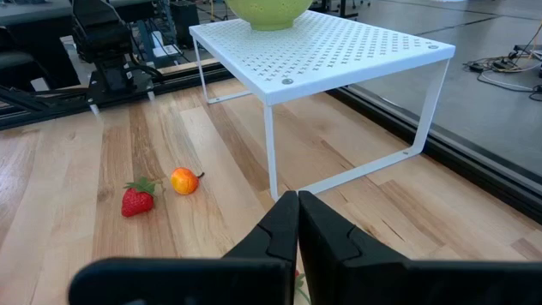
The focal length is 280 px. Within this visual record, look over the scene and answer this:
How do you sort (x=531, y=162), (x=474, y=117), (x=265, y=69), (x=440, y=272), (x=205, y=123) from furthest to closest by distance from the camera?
(x=474, y=117)
(x=531, y=162)
(x=205, y=123)
(x=265, y=69)
(x=440, y=272)

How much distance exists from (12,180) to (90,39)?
250 millimetres

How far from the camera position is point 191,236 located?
0.284 meters

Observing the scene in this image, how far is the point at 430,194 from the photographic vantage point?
1.013ft

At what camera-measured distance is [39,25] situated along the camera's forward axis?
67.4 cm

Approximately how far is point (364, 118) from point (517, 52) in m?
3.847

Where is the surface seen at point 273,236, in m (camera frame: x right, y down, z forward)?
(0.001, 0.020, 0.067)

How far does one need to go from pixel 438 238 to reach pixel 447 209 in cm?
4.4

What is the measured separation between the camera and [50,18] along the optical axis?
68.0 centimetres

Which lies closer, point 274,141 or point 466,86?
point 274,141

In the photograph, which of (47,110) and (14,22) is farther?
(14,22)

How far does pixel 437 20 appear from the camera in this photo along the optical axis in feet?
13.954

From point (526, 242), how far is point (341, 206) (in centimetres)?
16.9

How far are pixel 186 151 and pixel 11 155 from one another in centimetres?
28.2

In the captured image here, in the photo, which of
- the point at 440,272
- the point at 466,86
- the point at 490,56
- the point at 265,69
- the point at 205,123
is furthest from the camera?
the point at 490,56

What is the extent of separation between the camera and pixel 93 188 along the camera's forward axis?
13.98 inches

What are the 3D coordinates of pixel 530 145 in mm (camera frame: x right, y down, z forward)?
(1722, -48, 1814)

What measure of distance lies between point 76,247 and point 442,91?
295.1 cm

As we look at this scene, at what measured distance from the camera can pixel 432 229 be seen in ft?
0.889

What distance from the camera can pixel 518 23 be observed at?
3764 millimetres

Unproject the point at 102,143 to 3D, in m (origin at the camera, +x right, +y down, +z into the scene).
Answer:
(-0.270, -0.014, 0.444)

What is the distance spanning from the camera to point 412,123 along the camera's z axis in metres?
0.393
